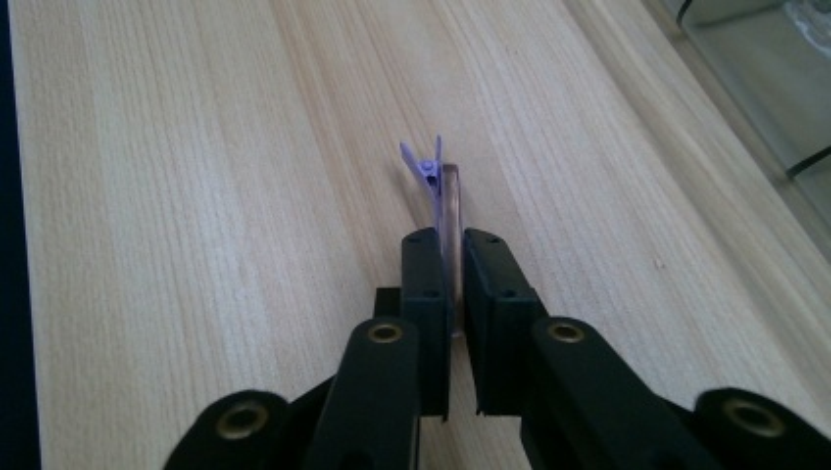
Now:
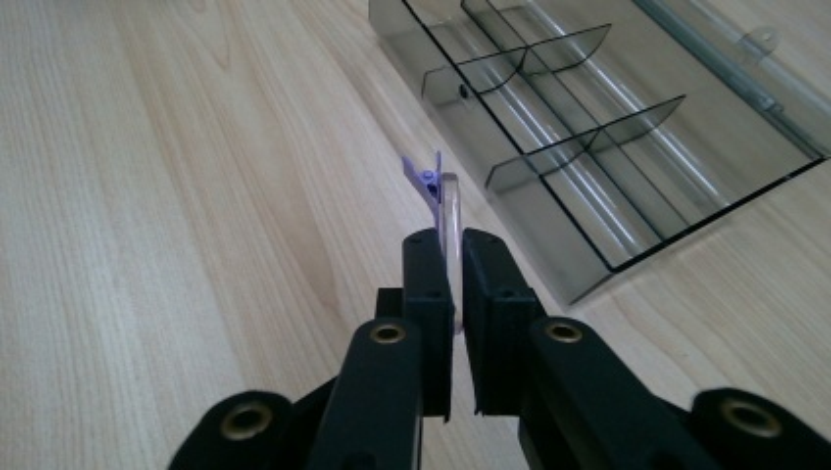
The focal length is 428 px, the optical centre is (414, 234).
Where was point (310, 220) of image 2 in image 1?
[506, 198]
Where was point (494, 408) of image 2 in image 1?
on the gripper
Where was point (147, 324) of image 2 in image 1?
[285, 337]
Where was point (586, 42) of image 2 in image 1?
out of view
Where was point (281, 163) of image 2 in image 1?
[460, 107]
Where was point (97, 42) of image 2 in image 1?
out of view
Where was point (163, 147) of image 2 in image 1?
[299, 75]
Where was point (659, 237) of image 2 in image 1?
out of view
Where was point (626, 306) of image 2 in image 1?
out of view
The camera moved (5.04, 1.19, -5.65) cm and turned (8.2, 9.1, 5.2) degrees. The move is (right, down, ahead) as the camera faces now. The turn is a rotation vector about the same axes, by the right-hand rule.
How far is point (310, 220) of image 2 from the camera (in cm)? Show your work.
Match in image 1: (506, 198)
Lens distortion: small
Corrected for the turn = (506, 198) rotated by (-8.2, -9.1, -5.2) degrees = (436, 255)
Parallax in x = 436 − 310 = 126 px
Pixels from centre = 436 − 414 = 22 px
Depth = (focal length × move right − pixels from centre × move ahead) ÷ parallax = (428 × 5.04 − 22 × (-5.65)) ÷ 126 = (2157.12 − (-124.3)) ÷ 126 = 2281.42 ÷ 126 = 18.1 cm
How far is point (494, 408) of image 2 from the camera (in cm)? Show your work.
Match in image 1: it moves with the camera, so can't triangulate
Estimated depth ≈ 7.8 cm
